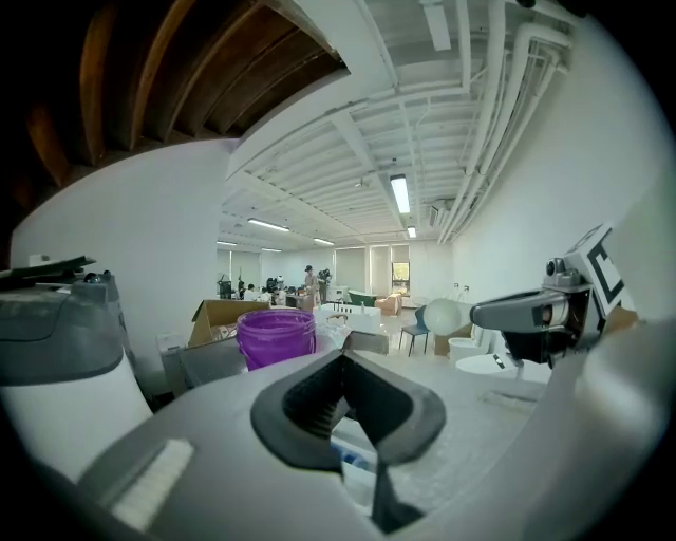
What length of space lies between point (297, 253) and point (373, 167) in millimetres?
3739

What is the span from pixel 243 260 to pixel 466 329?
5.518 m

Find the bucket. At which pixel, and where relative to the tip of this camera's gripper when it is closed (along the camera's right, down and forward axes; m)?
[275, 336], offset (-0.117, 0.055, 0.138)

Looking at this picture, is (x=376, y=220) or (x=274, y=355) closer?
(x=274, y=355)

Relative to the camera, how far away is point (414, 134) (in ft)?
4.177

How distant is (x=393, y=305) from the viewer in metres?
4.436

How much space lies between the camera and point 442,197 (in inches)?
100.35

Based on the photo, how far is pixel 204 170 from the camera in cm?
101.1

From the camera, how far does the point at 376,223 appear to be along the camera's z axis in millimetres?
4283

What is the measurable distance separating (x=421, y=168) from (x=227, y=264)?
16.747ft

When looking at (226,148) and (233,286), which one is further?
(233,286)

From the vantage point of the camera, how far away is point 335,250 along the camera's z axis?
192.67 inches

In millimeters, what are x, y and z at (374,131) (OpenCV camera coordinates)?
(365, -1477, 1324)

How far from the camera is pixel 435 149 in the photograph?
1.439 metres

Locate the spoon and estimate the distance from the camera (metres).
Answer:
(444,318), 0.167 metres

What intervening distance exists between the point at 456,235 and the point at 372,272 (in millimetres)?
2560

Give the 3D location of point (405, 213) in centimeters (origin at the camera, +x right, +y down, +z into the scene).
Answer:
(151.4, -135.4, 340.3)

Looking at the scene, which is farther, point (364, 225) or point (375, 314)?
point (364, 225)

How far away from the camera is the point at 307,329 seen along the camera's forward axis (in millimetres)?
292
